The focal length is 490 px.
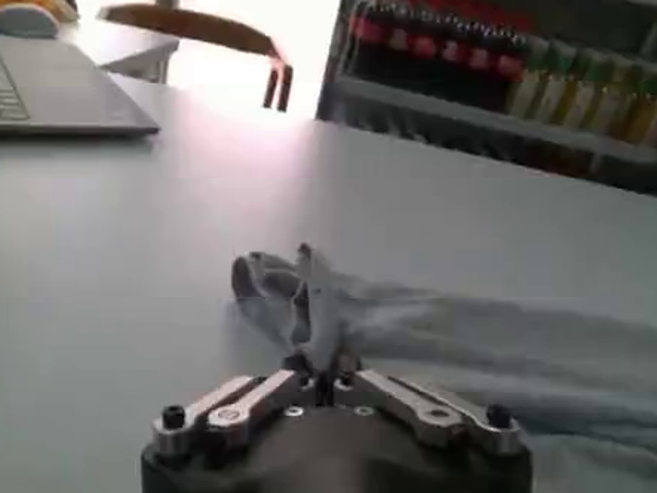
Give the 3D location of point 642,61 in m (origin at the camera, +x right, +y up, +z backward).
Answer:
(0.802, 0.473, -1.308)

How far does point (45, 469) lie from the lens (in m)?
0.152

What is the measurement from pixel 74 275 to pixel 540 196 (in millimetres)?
477

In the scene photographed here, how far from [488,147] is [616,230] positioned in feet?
3.655

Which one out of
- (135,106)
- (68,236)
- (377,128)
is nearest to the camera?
(68,236)

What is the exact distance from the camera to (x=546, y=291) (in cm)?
35.1

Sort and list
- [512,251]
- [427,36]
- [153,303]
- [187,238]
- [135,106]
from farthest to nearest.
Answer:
[427,36] > [135,106] > [512,251] > [187,238] > [153,303]

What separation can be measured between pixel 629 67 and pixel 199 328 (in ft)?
4.709

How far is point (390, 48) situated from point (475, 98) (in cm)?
26.5

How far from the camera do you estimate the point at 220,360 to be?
0.705ft

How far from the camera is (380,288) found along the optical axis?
289 mm

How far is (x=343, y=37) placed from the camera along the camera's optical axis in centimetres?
138.1

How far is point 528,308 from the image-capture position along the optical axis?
315 mm

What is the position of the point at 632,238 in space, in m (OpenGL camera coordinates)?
(0.295, 0.008, -0.498)

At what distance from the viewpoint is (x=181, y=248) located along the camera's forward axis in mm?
287

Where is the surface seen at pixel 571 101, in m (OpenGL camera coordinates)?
(0.634, 0.379, -1.327)

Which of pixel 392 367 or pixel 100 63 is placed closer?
pixel 392 367

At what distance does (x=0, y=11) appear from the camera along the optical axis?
0.658 m

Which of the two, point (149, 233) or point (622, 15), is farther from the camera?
point (622, 15)

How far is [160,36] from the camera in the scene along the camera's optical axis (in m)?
0.893

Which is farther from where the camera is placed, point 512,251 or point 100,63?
point 100,63

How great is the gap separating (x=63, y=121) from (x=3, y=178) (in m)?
0.094

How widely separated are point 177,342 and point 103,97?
34.7 cm
